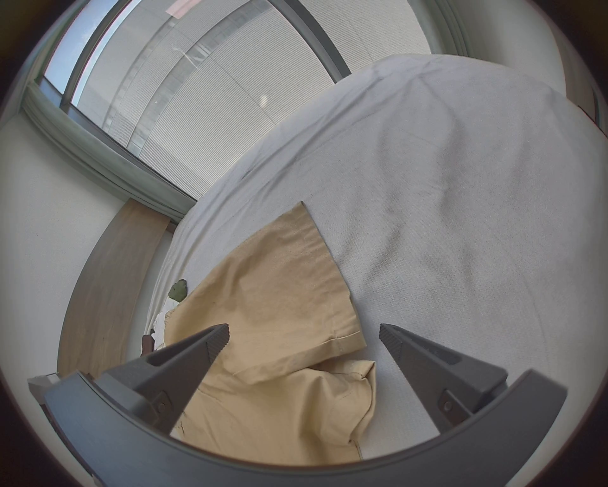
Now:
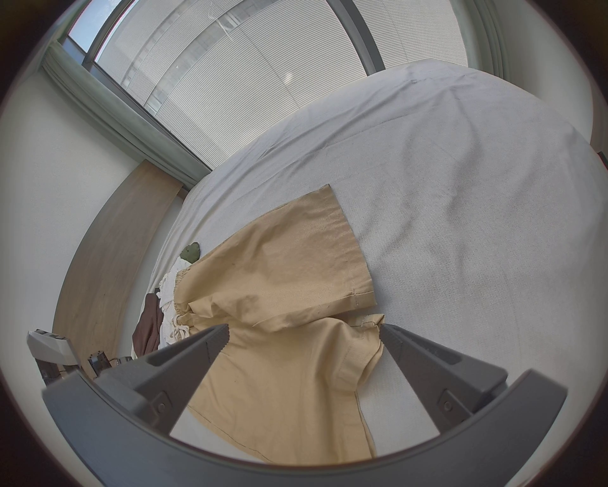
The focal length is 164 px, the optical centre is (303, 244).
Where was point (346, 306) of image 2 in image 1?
[328, 353]
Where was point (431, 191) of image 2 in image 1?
[417, 188]
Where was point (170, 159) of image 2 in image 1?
[154, 195]
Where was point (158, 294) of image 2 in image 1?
[153, 335]
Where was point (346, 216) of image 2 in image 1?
[323, 236]
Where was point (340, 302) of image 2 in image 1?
[320, 349]
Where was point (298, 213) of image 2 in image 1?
[271, 240]
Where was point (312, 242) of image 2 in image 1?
[287, 271]
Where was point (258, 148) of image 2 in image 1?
[236, 173]
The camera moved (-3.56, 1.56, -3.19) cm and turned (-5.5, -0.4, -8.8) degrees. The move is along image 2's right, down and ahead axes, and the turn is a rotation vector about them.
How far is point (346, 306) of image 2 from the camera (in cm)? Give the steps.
Same point in image 1: (328, 353)
Lens distortion: too large to triangulate
Depth ≈ 15.6 cm
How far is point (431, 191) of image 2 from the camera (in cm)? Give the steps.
Same point in image 1: (417, 188)
Lens distortion: too large to triangulate
Depth ≈ 18.6 cm
